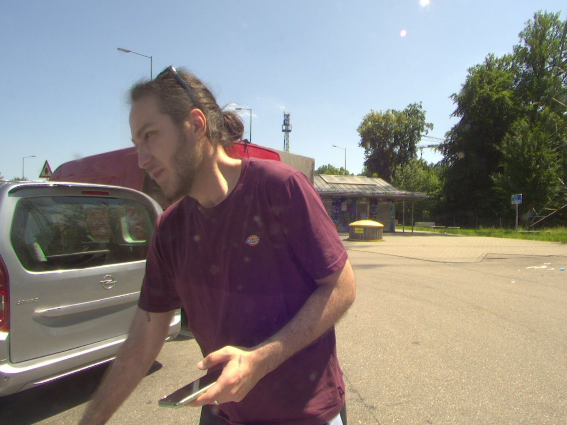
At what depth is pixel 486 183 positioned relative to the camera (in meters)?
49.2

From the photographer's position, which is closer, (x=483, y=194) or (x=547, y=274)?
(x=547, y=274)

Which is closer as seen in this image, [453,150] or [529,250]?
[529,250]

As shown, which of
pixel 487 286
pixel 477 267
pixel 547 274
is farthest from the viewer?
pixel 477 267

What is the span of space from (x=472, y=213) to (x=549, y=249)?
3769 centimetres

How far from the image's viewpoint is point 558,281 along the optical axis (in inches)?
339

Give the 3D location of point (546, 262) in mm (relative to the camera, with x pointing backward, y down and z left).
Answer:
(-12124, 1589, -8656)

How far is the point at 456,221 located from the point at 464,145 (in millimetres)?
12568

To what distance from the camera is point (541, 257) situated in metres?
13.7

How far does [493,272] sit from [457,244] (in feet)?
31.5

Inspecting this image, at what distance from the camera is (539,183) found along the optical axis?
2947 cm

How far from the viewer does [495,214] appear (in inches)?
1823

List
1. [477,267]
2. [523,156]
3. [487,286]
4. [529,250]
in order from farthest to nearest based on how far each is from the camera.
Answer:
1. [523,156]
2. [529,250]
3. [477,267]
4. [487,286]

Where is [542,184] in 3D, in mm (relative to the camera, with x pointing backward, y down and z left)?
(-29540, -2142, -20764)

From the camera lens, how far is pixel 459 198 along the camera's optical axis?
2158 inches

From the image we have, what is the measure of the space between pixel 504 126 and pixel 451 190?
1008 centimetres

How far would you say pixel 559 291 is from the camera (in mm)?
7356

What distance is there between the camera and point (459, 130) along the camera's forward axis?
50553mm

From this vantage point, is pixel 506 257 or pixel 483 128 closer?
pixel 506 257

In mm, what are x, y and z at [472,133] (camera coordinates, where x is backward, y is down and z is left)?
(-48111, -9794, -24323)

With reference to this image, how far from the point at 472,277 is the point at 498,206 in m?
43.2

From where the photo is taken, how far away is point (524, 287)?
7.88 meters

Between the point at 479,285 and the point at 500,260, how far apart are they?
578cm
